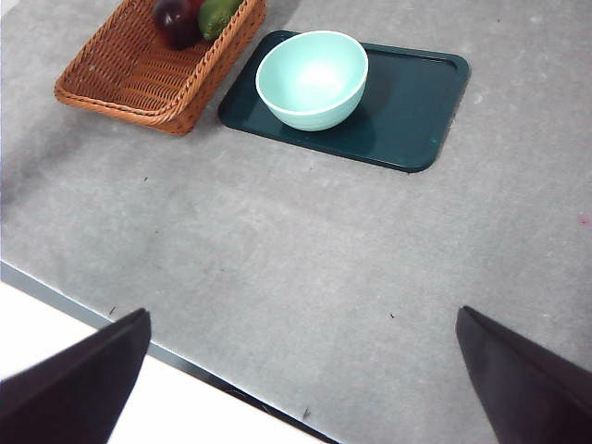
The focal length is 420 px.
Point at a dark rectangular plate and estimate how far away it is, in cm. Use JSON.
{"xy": [395, 129], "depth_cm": 45.0}
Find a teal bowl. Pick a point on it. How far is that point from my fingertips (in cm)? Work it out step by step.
Where the fingertips would meet: pixel (306, 320), depth ≈ 12.3 cm
Teal bowl: pixel (311, 78), depth ≈ 48.6 cm
Forward = object depth - fingertip depth = 48.6 - 12.3 = 36.3 cm
Right of the fingertips ≈ 0.8 cm
Down from the fingertips ≈ -19.6 cm
Distance = sqrt(forward^2 + right^2 + down^2) = sqrt(36.3^2 + 0.8^2 + (-19.6)^2) = 41.3 cm
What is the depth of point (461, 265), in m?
0.371
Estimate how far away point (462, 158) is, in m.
0.422
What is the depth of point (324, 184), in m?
0.439
